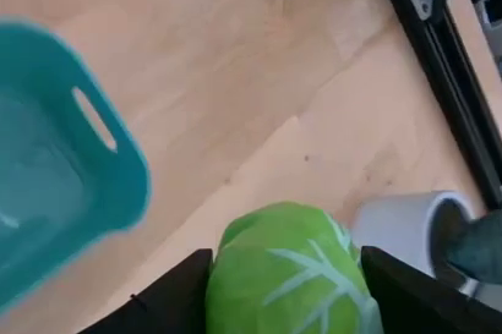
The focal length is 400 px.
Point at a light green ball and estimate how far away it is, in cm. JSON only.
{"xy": [295, 311], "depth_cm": 7.6}
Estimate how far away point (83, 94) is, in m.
0.19
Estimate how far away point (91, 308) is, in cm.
22.8
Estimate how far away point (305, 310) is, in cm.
7.5
